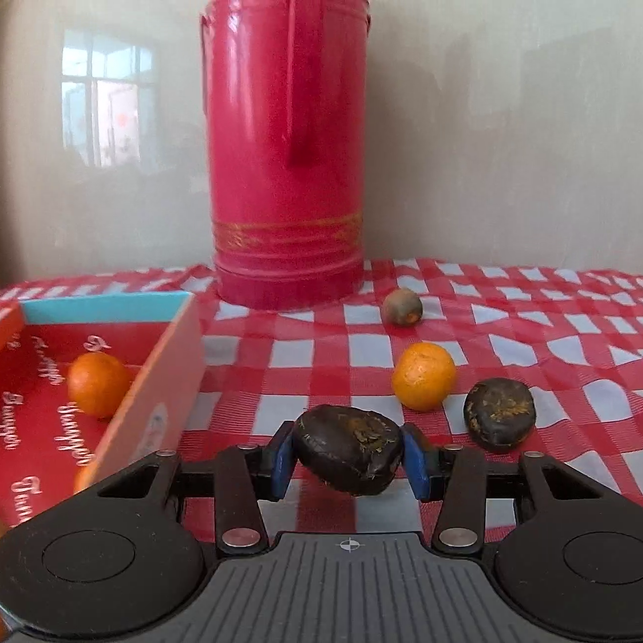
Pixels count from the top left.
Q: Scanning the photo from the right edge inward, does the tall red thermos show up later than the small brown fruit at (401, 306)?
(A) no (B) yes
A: B
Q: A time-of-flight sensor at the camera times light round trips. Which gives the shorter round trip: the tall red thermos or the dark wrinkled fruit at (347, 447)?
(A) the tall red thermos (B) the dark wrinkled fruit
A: B
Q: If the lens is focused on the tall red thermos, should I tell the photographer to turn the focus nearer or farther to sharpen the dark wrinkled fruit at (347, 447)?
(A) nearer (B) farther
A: A
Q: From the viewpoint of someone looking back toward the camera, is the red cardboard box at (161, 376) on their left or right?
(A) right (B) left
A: A
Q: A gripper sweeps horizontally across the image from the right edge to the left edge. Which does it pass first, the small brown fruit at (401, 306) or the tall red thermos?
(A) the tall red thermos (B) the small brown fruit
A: B
